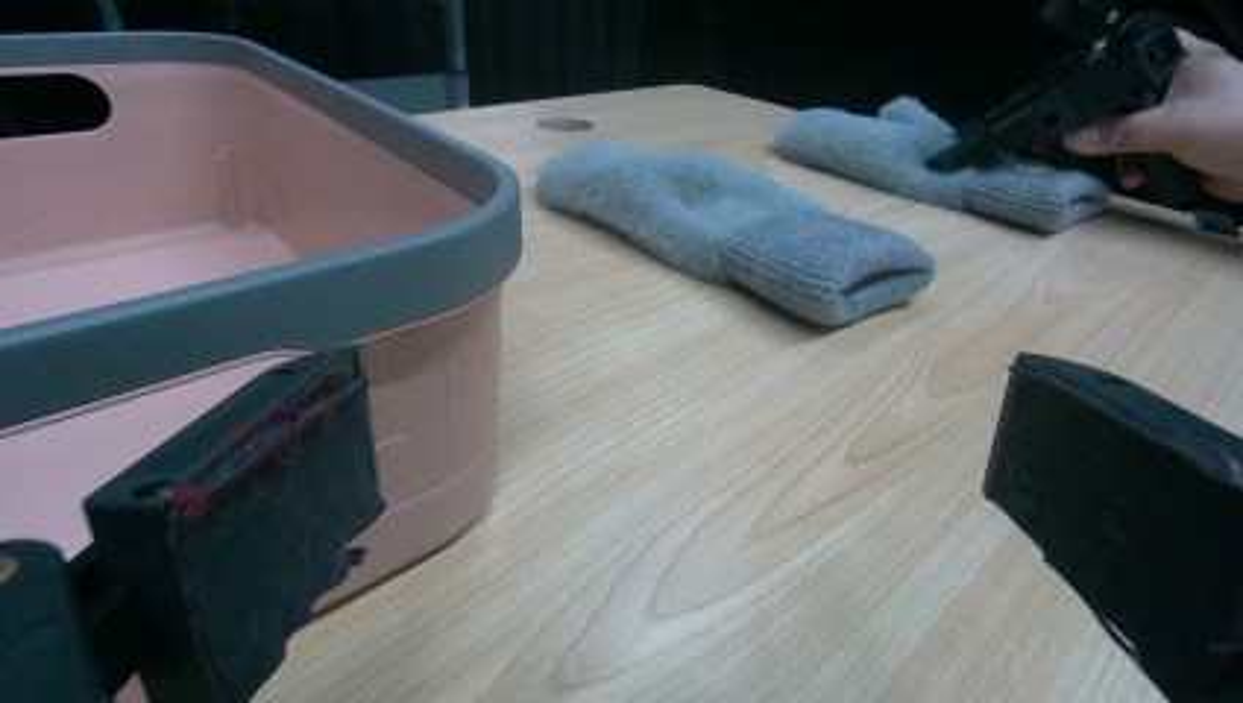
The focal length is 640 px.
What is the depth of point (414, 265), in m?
0.11
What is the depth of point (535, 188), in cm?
38.1
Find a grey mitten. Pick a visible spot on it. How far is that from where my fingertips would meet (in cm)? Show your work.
Where the fingertips would meet: at (676, 394), depth ≈ 11.4 cm
Grey mitten: at (875, 150), depth ≈ 44.9 cm
Ahead = object depth - fingertip depth = 44.9 - 11.4 = 33.5 cm
Right of the fingertips ≈ 17.0 cm
Down from the fingertips ≈ -15.0 cm
Straight-line distance = √(ahead² + right² + down²) = √(33.5² + 17.0² + (-15.0)²) = 40.5 cm
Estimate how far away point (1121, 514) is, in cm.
6.8
